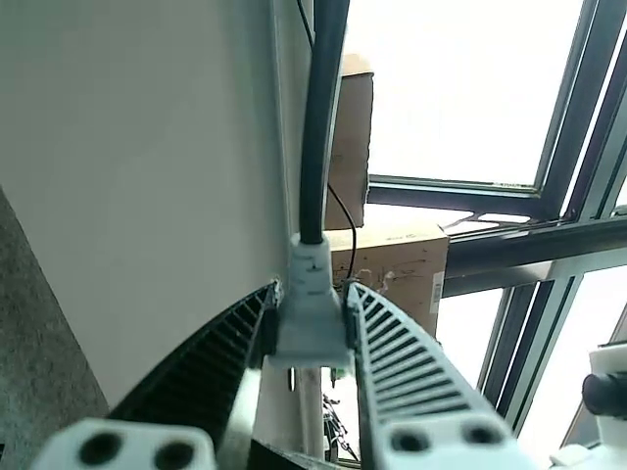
How far does the camera sit from the plug at column 306, row 316?
(A) 0.467 m
(B) 0.131 m
(C) 0.247 m
(D) 0.883 m

B

Could you tell me how far apart the point at column 520, row 135 and the point at column 487, row 336 really are?
(A) 0.729 m
(B) 0.387 m

A

The point at column 589, row 151 is how far from the camera?
(A) 0.262 m
(B) 0.640 m
(C) 0.409 m
(D) 1.002 m

D

In this picture, how far from the camera is the point at column 586, row 36?
(A) 1.383 m
(B) 0.902 m

B

Find the depth of the point at column 487, row 336.
(A) 4.187 m
(B) 2.136 m
(C) 2.991 m
(D) 1.526 m

D

Need to know the nearer one: the point at column 79, row 352 or the point at column 520, row 135.
(A) the point at column 79, row 352
(B) the point at column 520, row 135

A

So how far away from us is the point at column 73, row 409 in this picture?
(A) 0.438 m
(B) 0.208 m

A

how far away is the point at column 209, row 191 from the camera in this shot
(A) 0.694 m
(B) 0.251 m
(C) 0.417 m

C

